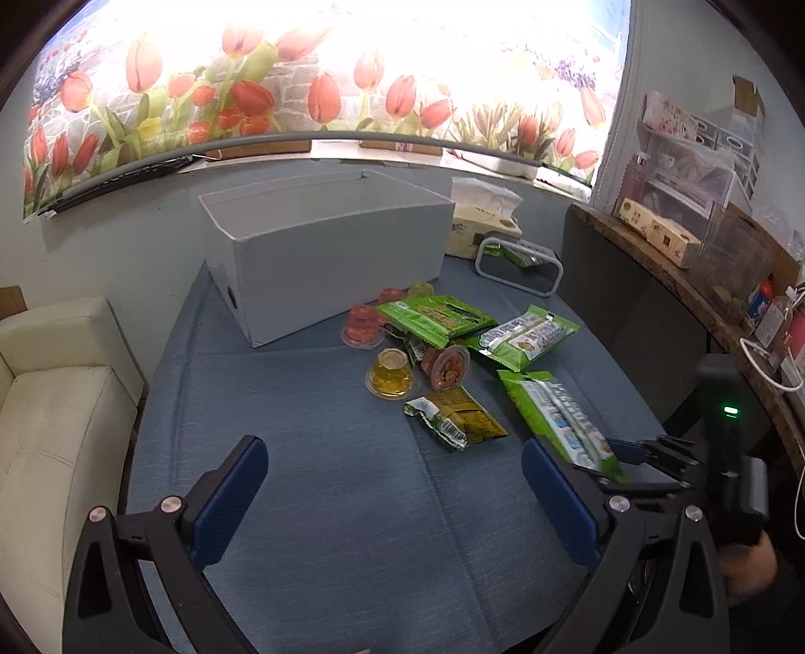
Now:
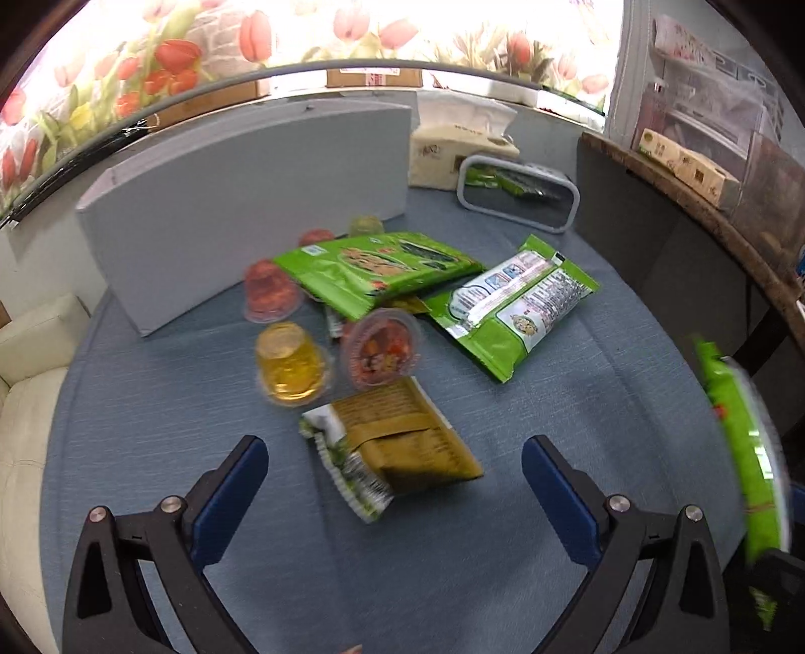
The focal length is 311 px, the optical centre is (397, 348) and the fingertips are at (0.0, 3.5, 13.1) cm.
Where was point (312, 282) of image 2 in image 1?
[409, 325]
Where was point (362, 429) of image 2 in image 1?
[448, 407]
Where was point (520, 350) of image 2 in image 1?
[523, 357]
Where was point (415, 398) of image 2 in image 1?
[467, 396]
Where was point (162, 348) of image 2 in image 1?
[276, 358]
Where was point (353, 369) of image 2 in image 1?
[436, 378]
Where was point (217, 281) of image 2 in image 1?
[314, 316]
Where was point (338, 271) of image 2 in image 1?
[423, 320]
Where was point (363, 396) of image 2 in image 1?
[442, 393]
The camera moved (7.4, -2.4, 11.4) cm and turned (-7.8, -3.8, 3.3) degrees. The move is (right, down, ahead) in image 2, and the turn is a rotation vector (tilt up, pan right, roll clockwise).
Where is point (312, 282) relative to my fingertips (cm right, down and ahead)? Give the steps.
In image 1: (409, 325)
Lens distortion: small
With the camera's turn undone = (409, 325) rotated by (7.8, 3.8, -3.3) degrees = (428, 280)
Disparity in x = 428 - 312 = 116 px
Pixels from centre = 428 - 397 = 31 px
Depth = (focal length · move right - pixels from centre · move ahead) / disparity = (311 · 7.4 - 31 · 11.4) / 116 = (2301.4 - 353.4) / 116 = 1948 / 116 = 16.8 cm
Right of the camera ≈ -4.8 cm
Down from the camera ≈ -3.7 cm
Offset = (right, down, depth) - fingertips = (-4.8, -3.7, 16.8) - (0.0, 3.5, 13.1) = (-4.8, -7.2, 3.7) cm
Between the fingers? no
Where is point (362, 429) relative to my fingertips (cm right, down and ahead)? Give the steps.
In image 1: (448, 407)
Lens distortion: small
With the camera's turn undone = (448, 407) rotated by (7.8, 3.8, -3.3) degrees = (471, 361)
Disparity in x = 471 - 362 = 109 px
Pixels from centre = 471 - 397 = 74 px
Depth = (focal length · move right - pixels from centre · move ahead) / disparity = (311 · 7.4 - 74 · 11.4) / 109 = (2301.4 - 843.6) / 109 = 1457.8 / 109 = 13.4 cm
Right of the camera = (x - centre x) · depth / focal length = (362 - 397) · 13.4 / 311 = -1.5 cm
Down from the camera = (y - centre y) · depth / focal length = (429 - 348) · 13.4 / 311 = 3.5 cm
Offset = (right, down, depth) - fingertips = (-1.5, 3.5, 13.4) - (0.0, 3.5, 13.1) = (-1.5, 0.0, 0.3) cm
Between the fingers? yes
